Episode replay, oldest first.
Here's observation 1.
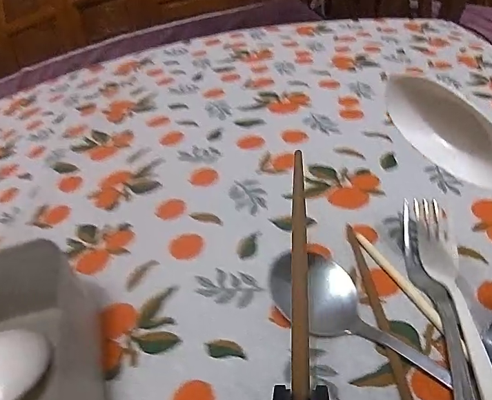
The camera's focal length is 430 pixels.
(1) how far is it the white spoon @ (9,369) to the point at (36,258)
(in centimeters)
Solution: 6.0 centimeters
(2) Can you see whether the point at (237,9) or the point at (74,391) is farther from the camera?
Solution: the point at (237,9)
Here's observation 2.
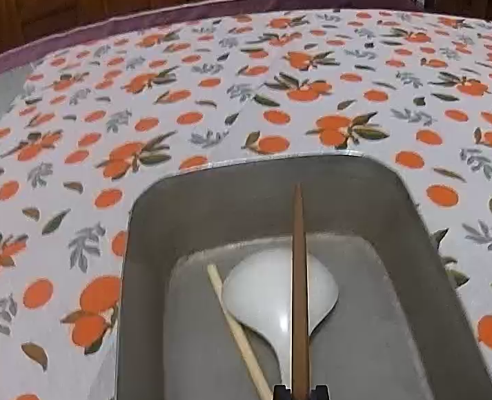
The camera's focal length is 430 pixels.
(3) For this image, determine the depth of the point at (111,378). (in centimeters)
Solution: 18.1 centimeters
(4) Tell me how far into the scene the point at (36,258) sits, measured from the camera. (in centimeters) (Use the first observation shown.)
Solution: 20.6 centimeters
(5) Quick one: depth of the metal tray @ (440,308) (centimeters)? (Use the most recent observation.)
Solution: 14.8 centimeters
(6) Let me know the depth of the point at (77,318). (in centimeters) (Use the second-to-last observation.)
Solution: 18.5 centimeters
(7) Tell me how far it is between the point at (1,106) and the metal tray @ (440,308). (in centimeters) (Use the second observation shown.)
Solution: 51.5 centimeters
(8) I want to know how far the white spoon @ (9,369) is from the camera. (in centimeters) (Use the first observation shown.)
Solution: 18.1 centimeters
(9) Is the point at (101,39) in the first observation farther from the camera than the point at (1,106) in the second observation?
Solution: yes
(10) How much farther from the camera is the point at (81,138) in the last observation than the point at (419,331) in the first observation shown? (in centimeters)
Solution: 15.6 centimeters
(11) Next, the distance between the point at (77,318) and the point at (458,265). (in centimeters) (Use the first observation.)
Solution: 20.9 centimeters
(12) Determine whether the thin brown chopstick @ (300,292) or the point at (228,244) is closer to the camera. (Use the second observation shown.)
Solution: the thin brown chopstick @ (300,292)
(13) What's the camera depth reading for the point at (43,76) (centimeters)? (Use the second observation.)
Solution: 50.2 centimeters
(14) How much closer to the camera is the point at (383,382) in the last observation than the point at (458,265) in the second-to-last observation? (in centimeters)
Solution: 6.0 centimeters
